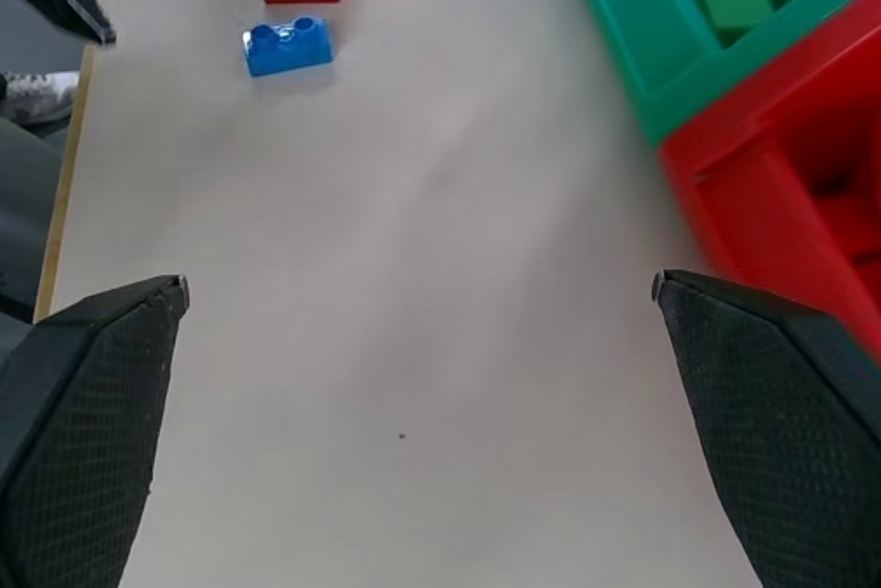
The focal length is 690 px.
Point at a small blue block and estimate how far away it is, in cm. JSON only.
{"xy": [275, 49], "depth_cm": 25.2}
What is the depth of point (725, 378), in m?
0.08
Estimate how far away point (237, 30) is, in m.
0.27
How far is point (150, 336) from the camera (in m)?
0.09
